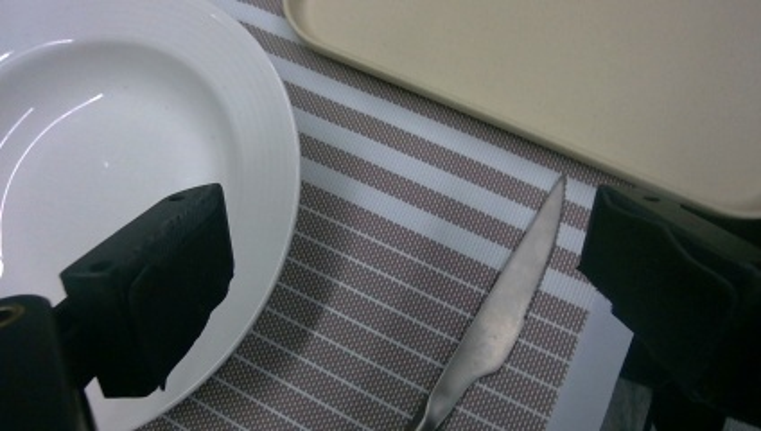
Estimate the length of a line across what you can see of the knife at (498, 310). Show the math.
Real span ≈ 2.1 cm
Edges: (481, 300), (523, 325)
Span in pixels = √((523 − 481)² + (325 − 300)²) = 49 px
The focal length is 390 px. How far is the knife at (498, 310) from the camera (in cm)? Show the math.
Depth = focal length × real span / span in pixels = 390 × 2.1 / 49 = 16.7 cm
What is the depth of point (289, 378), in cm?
17.6
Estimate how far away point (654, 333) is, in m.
0.073
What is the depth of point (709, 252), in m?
0.062
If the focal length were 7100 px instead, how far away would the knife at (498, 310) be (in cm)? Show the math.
Depth = focal length × real span / span in pixels = 7100 × 2.1 / 49 = 304.3 cm
